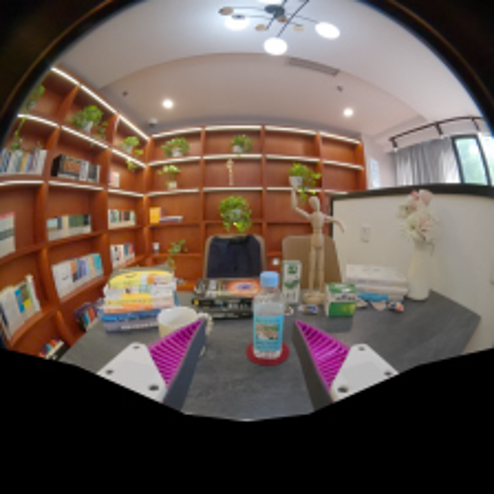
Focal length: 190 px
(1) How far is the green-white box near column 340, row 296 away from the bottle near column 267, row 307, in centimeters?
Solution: 25 cm.
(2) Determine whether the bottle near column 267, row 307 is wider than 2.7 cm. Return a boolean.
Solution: True
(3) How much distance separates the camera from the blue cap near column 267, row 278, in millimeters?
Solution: 300 mm.
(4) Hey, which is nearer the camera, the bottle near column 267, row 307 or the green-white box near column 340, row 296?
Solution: The bottle.
